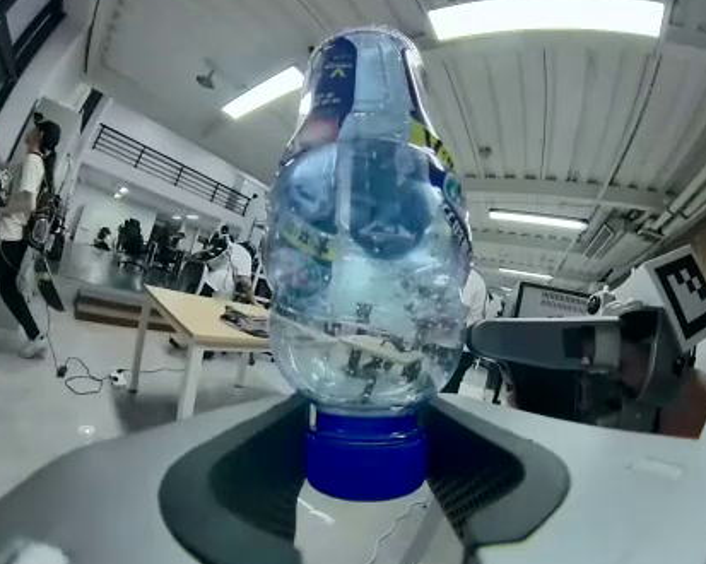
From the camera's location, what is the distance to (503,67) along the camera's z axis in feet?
4.25

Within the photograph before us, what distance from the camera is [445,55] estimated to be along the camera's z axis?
1350 millimetres

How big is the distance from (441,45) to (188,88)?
2.59 meters

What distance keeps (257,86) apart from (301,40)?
1.631 feet

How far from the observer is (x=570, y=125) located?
4.998ft

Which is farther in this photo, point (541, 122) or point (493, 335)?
point (541, 122)

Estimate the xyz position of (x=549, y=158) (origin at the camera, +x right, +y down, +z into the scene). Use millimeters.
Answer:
(1905, -1194, 1982)

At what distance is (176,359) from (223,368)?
437 mm

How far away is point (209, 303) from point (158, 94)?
9.190ft

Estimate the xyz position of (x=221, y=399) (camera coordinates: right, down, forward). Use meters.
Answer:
(-0.998, 0.895, 1.767)

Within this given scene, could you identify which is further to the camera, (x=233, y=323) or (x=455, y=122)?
(x=455, y=122)

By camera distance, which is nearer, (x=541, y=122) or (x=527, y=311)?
(x=527, y=311)

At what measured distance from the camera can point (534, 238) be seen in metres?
3.62

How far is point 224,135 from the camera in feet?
9.79

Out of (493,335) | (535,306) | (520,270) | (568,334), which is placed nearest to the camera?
(568,334)

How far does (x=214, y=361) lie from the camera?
93.53 inches

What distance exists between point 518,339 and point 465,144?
8.808 ft

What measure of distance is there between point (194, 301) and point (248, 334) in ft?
1.96

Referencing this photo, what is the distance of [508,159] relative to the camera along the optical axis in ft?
7.26

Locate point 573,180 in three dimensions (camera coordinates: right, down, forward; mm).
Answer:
(2347, -1070, 2127)

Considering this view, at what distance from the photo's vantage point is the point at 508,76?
1.34m

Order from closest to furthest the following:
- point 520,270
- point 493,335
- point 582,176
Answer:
point 493,335 < point 582,176 < point 520,270

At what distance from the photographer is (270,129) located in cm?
268.7
